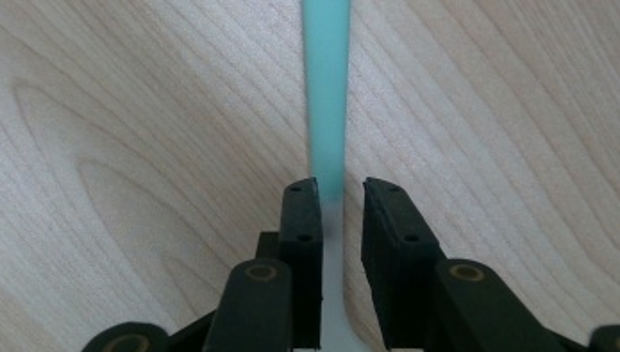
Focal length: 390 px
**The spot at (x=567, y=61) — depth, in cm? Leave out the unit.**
12.2

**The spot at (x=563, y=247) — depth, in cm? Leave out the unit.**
12.9

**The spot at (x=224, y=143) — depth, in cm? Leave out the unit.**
11.9

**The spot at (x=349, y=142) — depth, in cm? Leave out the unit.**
12.1

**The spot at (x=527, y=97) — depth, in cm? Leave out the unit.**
12.2

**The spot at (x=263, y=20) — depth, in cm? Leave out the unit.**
11.6

